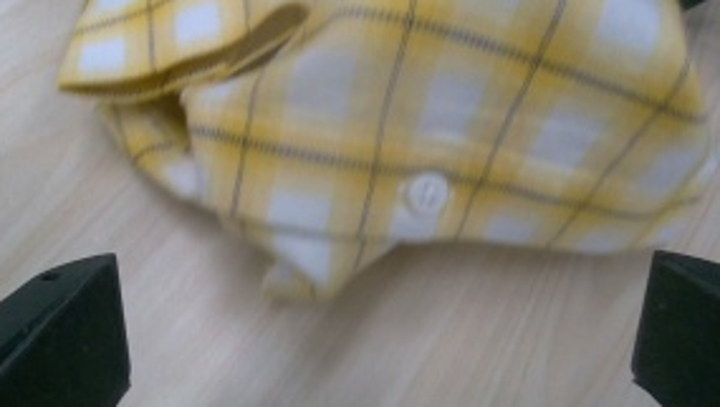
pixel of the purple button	no purple button visible
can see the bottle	no
camera-to-spot at (271, 185) distance	11.9 centimeters
the white button camera distance	12.8 centimeters
measured depth of the spot at (210, 324)	14.9 centimeters
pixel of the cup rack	no cup rack in view
